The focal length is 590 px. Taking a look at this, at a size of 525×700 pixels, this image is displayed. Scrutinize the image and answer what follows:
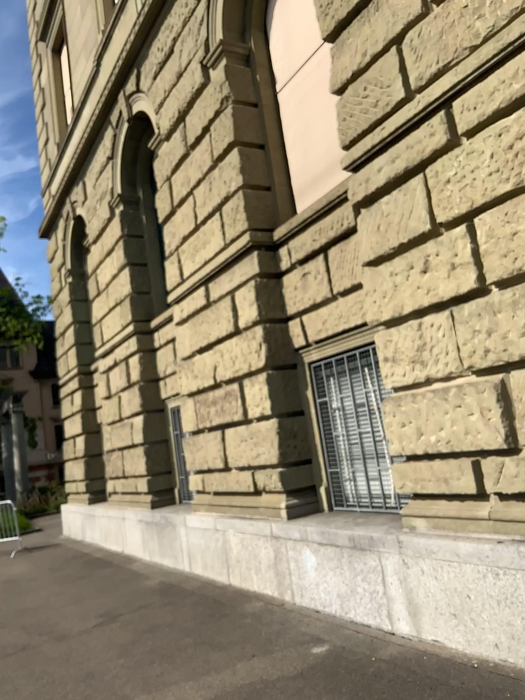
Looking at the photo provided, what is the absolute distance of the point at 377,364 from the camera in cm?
464

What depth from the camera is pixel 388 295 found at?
4477mm

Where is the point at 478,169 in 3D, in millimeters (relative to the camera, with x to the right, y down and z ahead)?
(1375, -1095, 3738)

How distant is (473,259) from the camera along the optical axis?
3.80m

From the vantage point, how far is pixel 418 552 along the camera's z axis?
4160 mm

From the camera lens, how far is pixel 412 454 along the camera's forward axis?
4.27m

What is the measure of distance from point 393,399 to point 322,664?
1.91m

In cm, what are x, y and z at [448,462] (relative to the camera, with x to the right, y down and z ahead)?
(127, 81, 400)

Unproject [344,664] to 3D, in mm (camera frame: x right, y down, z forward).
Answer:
(555, 2144, 3932)

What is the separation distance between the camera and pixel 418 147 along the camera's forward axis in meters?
4.22

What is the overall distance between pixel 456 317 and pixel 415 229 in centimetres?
72

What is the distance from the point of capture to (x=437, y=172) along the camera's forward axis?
4047mm

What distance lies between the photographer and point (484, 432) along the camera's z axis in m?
3.74

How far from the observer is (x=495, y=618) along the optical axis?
3.47 meters
